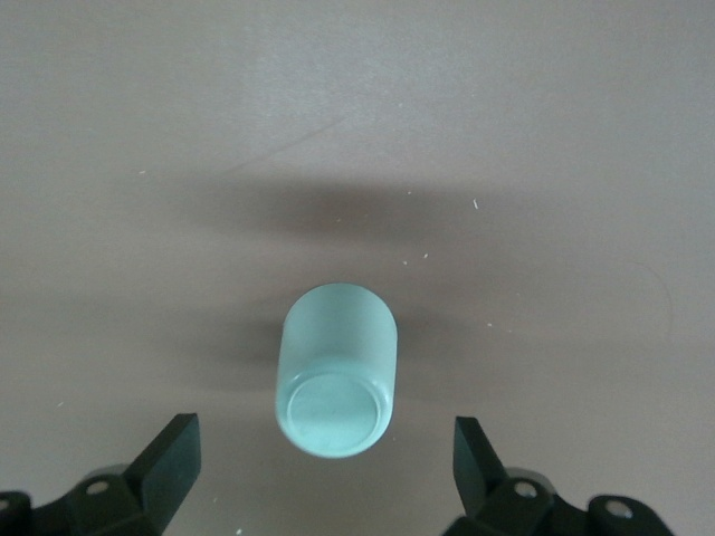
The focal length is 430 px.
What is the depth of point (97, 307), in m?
0.28
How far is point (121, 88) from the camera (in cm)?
23.9
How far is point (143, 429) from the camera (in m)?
0.30
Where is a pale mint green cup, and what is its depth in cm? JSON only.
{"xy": [339, 343], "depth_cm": 20.7}
